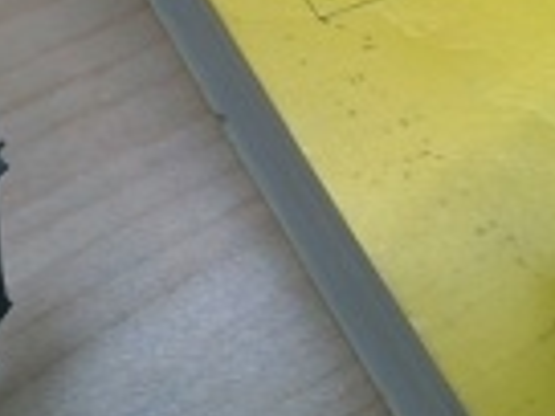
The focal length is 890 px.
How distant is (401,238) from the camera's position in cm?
11.7

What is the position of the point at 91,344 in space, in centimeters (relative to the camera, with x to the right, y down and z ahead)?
(-2.6, 1.8, 12.3)

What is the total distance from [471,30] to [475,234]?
0.03 metres

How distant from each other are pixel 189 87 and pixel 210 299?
1.37 inches

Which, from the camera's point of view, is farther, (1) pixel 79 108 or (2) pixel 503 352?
(1) pixel 79 108

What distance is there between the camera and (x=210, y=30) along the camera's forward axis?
12.6 centimetres

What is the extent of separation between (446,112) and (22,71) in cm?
6.8

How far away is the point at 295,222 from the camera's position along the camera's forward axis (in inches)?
5.07

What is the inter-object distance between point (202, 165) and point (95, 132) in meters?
0.02

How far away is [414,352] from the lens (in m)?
0.12

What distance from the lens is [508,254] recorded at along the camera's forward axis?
101 mm

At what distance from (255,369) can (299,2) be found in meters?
0.05

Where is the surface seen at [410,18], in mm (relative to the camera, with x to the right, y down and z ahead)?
(18, -26, 118)

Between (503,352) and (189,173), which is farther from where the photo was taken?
(189,173)

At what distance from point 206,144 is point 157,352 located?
0.03m

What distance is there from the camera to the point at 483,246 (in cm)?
10.4

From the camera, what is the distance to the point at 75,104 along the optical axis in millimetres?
137

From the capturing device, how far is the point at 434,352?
0.365ft

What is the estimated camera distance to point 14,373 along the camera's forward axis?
12.0 cm

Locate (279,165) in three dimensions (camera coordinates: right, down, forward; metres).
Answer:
(0.000, -0.006, 0.126)

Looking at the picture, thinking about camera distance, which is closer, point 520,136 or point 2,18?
point 520,136
